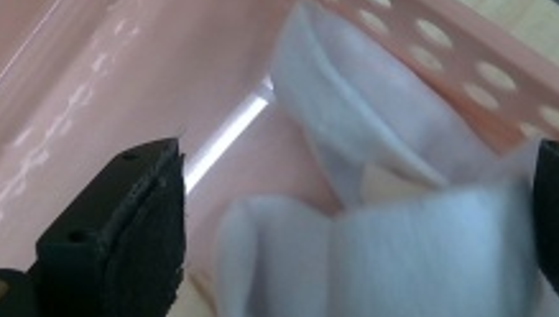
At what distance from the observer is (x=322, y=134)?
14.1 centimetres

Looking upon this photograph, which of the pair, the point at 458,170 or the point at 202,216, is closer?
the point at 458,170

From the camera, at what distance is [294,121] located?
0.151 meters

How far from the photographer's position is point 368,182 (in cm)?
13.1

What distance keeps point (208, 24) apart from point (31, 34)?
0.174 feet

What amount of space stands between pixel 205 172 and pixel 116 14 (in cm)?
5.5

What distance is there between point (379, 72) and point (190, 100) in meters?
0.056

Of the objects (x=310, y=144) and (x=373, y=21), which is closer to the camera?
(x=373, y=21)

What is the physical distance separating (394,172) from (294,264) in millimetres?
34

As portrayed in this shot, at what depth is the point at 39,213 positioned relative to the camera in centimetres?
16.4

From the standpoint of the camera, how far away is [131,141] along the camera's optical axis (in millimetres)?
160

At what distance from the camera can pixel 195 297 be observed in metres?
0.152

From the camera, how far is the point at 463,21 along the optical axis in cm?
9.9

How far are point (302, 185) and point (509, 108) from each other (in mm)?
57

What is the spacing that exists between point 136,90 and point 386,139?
75 millimetres

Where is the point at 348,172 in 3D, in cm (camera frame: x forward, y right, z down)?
(13.7, 1.7, 0.3)

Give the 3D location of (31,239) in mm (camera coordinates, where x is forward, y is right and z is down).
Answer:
(164, -71, 23)

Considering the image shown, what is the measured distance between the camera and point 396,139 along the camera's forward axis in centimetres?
12.8

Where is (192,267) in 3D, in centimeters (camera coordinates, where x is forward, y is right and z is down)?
(15.3, -2.3, 2.9)

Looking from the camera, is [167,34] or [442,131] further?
[167,34]

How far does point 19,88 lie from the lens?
16.7cm
